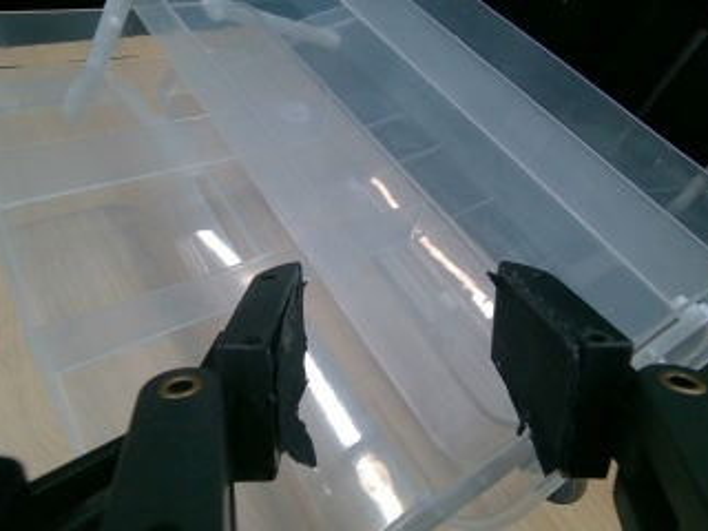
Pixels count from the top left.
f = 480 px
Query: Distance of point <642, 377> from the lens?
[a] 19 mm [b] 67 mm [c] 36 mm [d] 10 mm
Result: b
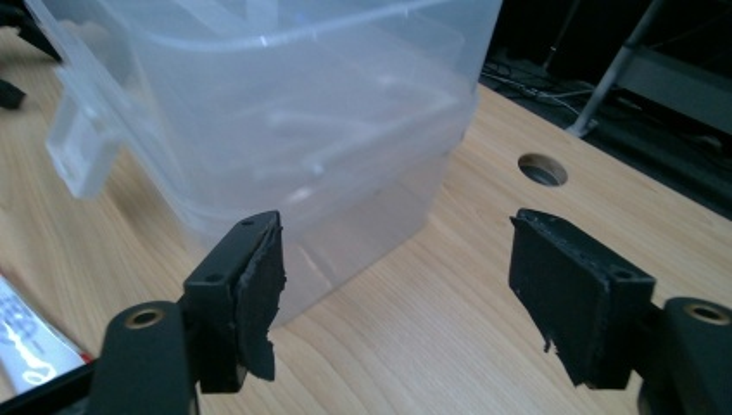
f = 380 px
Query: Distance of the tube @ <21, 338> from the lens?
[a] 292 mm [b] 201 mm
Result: b
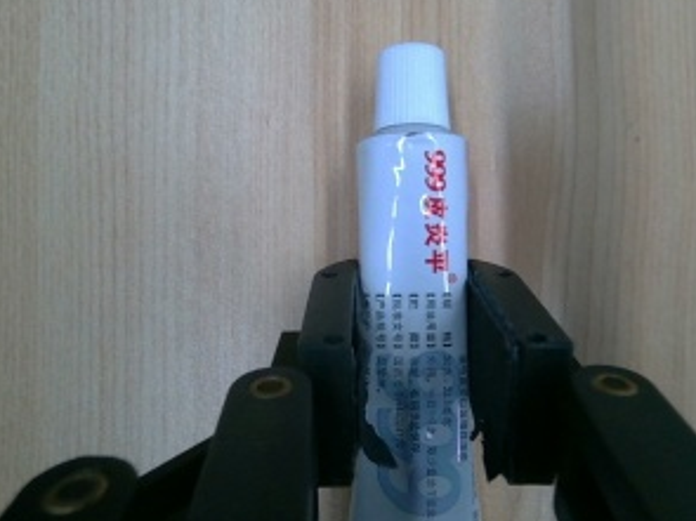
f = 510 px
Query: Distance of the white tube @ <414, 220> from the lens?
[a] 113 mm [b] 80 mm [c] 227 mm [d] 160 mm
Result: b
